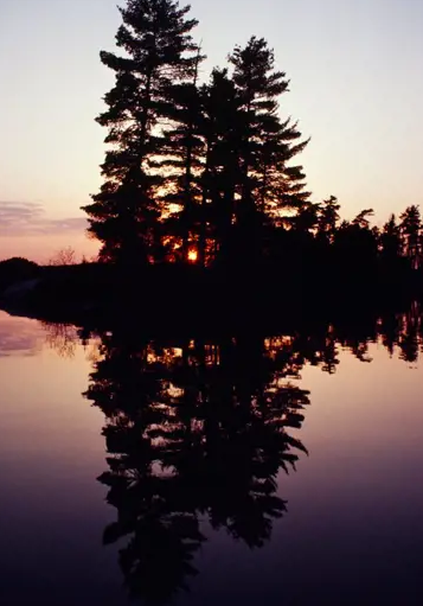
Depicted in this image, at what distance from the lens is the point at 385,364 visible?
1453 cm

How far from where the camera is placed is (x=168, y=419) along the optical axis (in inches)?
337

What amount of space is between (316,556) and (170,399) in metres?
5.67

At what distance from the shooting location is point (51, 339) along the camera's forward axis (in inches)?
744

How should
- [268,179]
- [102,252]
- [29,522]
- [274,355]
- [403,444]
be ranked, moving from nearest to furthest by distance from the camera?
[29,522], [403,444], [274,355], [102,252], [268,179]

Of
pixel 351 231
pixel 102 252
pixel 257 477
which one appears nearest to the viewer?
pixel 257 477

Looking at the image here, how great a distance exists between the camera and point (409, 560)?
4.49 m

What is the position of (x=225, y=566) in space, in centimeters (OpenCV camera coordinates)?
(11, 209, 433)

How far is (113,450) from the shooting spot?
718 centimetres

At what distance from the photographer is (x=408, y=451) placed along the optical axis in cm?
745

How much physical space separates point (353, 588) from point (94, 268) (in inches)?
1260

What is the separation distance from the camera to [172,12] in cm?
3355

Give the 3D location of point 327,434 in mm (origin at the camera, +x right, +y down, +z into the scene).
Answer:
(1724, 1954, 8141)

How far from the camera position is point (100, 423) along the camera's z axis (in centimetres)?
841

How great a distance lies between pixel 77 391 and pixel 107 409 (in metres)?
1.81

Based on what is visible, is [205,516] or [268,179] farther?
[268,179]

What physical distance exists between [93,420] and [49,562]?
431 cm

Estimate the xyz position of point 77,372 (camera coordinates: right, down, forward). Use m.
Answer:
(-3.14, 1.64, 12.78)

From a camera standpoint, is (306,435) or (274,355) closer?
(306,435)

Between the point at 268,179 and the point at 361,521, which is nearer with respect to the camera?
the point at 361,521

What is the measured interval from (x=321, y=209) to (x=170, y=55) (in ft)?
149

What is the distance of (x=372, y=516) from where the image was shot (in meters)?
5.36

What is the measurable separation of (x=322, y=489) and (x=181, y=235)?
1083 inches
